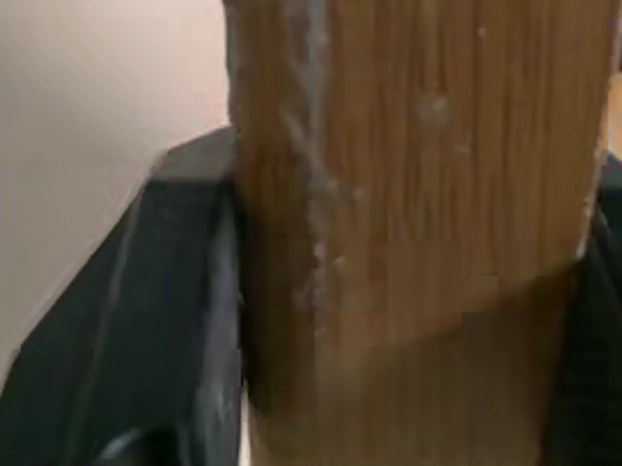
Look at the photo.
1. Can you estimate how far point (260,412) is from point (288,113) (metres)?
0.032 m
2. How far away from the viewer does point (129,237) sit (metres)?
0.068 m
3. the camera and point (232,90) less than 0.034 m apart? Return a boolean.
false
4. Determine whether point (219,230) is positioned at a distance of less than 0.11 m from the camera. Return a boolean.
true
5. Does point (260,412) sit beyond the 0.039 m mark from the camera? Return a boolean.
true
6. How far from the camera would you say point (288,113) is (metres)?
0.064 m
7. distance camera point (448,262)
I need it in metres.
0.069 m
